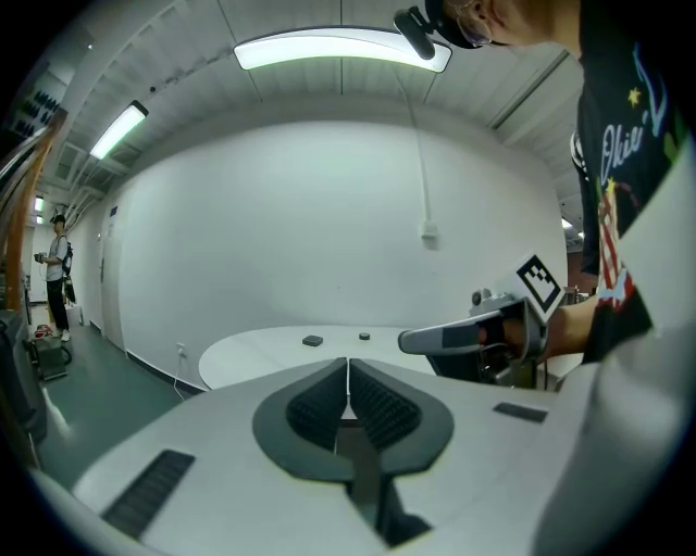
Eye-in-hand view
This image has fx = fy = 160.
- What's the distance to the spot at pixel <415, 297> from the camera position? Tell me briefly.
- Somewhere near 95.3 cm.
- For this image, is the spot at pixel <230, 277> less than 200 cm away from the camera? Yes or no?
- Yes
- Is the spot at pixel <291, 253> more remote from the camera than the spot at pixel <480, 301>? Yes or no?
- Yes
- How far away does the spot at pixel <408, 263> sit from the point where this was shot? Tell me briefly.
- Approximately 95.8 cm.
- How far off is the spot at pixel <196, 321> from whoever took this picture? Tell me briefly.
- Depth: 95.2 cm.
- Can you measure the spot at pixel <291, 253> to the spot at pixel <196, 321>? Tell me briefly.
- Roughly 92.6 cm in a straight line.
- Find the distance between the spot at pixel <417, 219> and the camera. Answer in a sentence.
- It's about 96.4 cm away.
